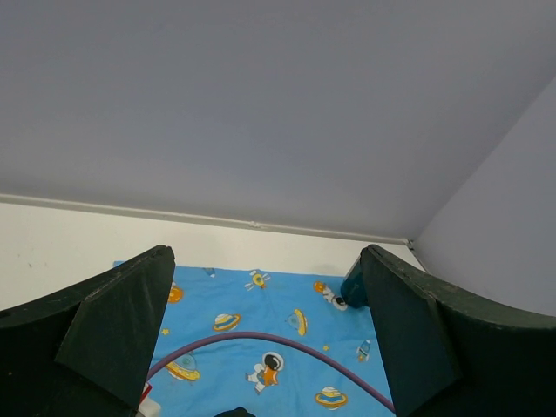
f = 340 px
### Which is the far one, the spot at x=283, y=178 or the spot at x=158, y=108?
the spot at x=283, y=178

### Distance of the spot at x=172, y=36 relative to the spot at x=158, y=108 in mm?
121 mm

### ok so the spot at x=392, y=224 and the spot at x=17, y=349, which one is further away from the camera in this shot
the spot at x=392, y=224

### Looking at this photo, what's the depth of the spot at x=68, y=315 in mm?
77 mm

